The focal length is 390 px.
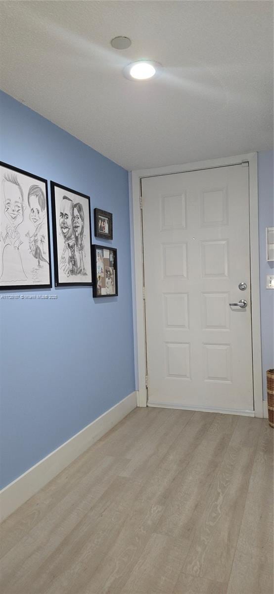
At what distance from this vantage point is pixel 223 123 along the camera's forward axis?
2.66 metres

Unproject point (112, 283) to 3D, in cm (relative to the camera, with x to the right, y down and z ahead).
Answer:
(-21, -11, 332)

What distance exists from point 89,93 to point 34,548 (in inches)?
91.1

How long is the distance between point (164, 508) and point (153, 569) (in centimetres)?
45

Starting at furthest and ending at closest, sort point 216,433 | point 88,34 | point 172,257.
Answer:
point 172,257, point 216,433, point 88,34

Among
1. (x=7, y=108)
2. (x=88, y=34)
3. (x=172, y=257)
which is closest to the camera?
(x=88, y=34)

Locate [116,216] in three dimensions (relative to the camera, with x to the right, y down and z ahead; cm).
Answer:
(-18, -71, 348)

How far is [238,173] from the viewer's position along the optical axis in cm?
336

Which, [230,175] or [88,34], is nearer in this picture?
[88,34]

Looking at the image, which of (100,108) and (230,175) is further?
(230,175)

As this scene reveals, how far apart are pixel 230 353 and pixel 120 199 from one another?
5.55 feet

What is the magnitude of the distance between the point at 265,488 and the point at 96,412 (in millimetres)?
1318

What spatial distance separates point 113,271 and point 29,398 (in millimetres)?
1418

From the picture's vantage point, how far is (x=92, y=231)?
3041mm

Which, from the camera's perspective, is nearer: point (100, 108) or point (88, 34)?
point (88, 34)

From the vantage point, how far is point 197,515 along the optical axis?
2012 mm

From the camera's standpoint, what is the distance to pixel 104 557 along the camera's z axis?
5.67 ft

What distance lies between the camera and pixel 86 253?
115 inches

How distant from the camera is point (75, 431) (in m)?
2.73

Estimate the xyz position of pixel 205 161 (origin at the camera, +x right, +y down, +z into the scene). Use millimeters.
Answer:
(601, -1187, 3457)

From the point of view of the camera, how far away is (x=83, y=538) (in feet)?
6.11

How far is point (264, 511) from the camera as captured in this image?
201 cm

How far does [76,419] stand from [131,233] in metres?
1.81
